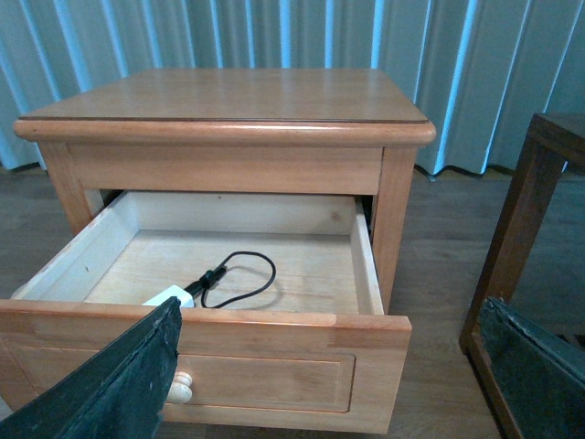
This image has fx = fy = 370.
In the approach direction, what's the distance between the fingertips and the knob at (184, 389)? Roughly is fine. 0.11 metres.
Tell me whether the knob at (184, 389) is left or right of the end effector. Left.
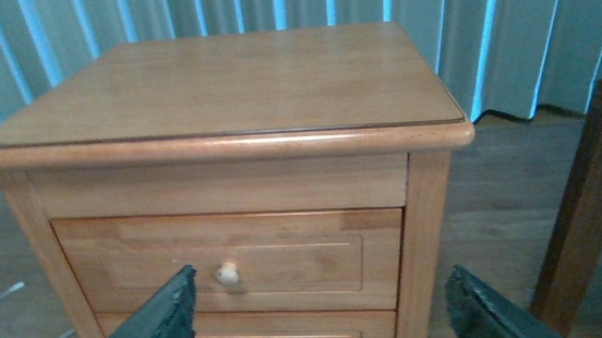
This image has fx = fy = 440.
In the approach direction, what's the distance between the fingertips and the drawer at (279, 262)? Roughly is fine. 0.29 metres.
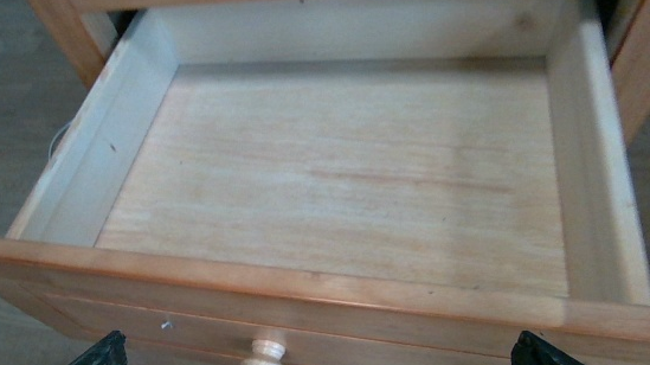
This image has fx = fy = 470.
In the approach direction, what's the distance between the fingertips and the drawer at (307, 286)? Roughly is fine. 0.09 metres.
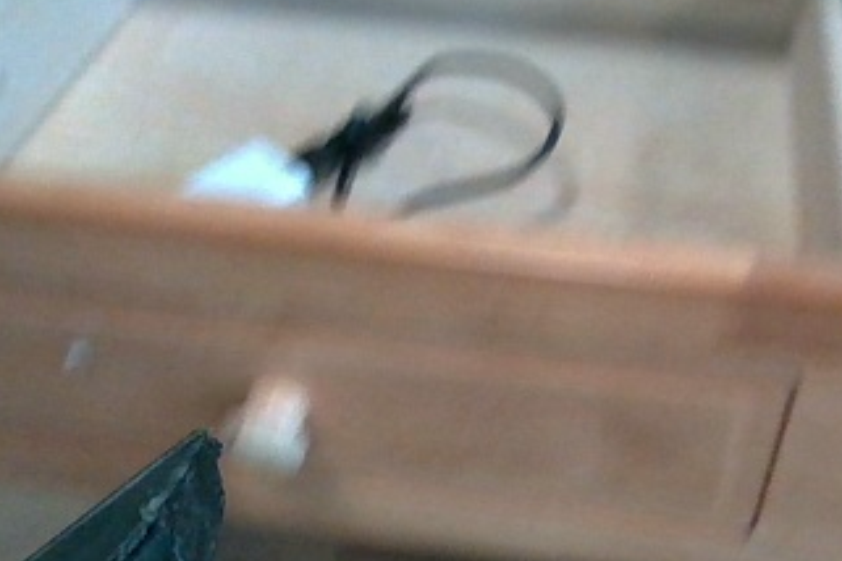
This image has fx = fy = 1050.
In the approach direction, what's the distance between the fingertips and the round pale knob at (266, 428)? Roughly is fine. 0.15 metres.
